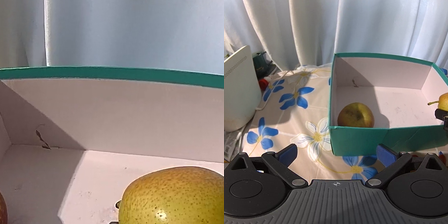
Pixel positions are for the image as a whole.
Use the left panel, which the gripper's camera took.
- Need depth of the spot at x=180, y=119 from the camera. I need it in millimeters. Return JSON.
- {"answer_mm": 295}
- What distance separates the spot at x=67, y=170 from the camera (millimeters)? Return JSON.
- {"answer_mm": 327}
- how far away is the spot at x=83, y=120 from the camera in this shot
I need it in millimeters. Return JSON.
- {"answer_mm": 329}
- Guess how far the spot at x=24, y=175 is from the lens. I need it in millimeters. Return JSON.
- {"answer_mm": 329}
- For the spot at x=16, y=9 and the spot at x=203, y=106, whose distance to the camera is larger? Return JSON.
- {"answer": "spot at x=16, y=9"}
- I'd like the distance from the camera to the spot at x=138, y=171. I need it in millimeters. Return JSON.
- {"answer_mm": 314}
